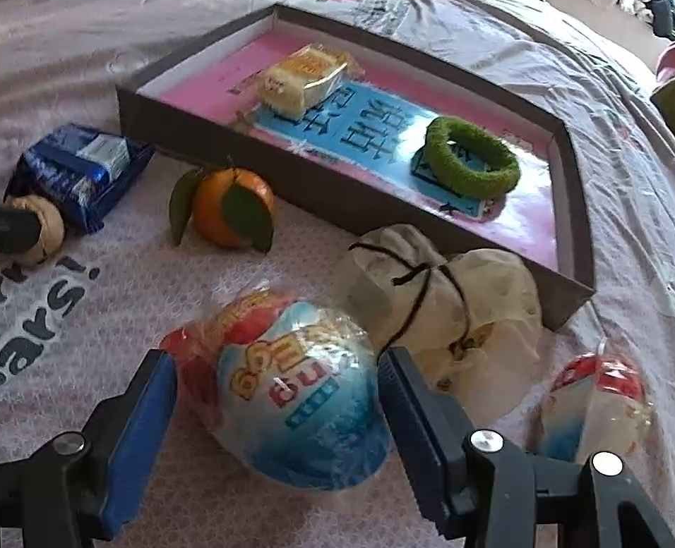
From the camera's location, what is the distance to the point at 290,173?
8.47 inches

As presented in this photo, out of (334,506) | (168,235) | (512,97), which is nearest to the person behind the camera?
(334,506)

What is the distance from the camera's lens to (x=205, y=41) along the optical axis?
0.929ft

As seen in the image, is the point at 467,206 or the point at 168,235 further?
the point at 467,206

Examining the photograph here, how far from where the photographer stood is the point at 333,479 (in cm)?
10.4

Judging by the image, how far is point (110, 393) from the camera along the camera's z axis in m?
0.132

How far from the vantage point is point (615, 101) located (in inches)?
21.05

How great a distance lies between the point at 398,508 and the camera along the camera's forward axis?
0.135 meters

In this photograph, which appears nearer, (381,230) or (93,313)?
(93,313)

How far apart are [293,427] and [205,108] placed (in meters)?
0.232

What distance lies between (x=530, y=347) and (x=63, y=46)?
389mm

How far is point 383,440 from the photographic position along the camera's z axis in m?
0.113

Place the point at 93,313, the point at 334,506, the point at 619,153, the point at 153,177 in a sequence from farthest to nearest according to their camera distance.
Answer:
1. the point at 619,153
2. the point at 153,177
3. the point at 93,313
4. the point at 334,506

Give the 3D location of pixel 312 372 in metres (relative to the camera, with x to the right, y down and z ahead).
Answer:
(-0.006, 0.024, 0.105)

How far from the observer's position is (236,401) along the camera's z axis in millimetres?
105

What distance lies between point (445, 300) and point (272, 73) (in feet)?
0.661

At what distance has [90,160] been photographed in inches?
7.17

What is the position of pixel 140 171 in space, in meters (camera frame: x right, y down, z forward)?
(-0.105, -0.055, 0.211)

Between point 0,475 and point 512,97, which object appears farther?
point 512,97

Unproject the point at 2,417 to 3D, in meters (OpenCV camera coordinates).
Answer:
(-0.113, 0.053, 0.111)

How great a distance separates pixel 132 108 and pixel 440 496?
0.804 feet

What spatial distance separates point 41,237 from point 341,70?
9.41 inches

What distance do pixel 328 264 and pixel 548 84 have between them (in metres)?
0.439
